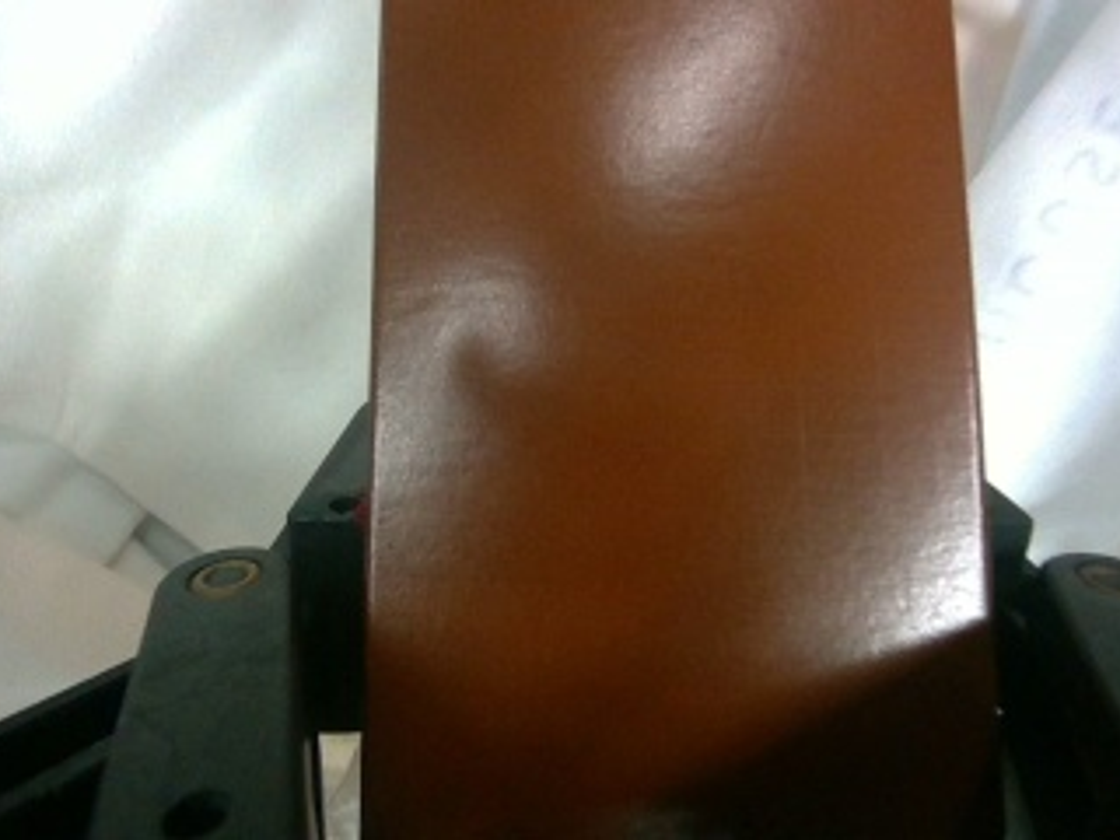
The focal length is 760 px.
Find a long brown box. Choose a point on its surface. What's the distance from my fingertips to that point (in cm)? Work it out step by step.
Where the fingertips would meet: at (622, 464), depth ≈ 11.2 cm
Long brown box: at (680, 638), depth ≈ 6.9 cm
Forward = object depth − fingertip depth = 6.9 − 11.2 = -4.3 cm
Right of the fingertips ≈ 0.1 cm
Down from the fingertips ≈ 1.4 cm
Distance = √(forward² + right² + down²) = √((-4.3)² + 0.1² + 1.4²) = 4.5 cm
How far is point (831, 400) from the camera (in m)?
0.072
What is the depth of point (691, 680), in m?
0.069
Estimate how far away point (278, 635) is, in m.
0.065
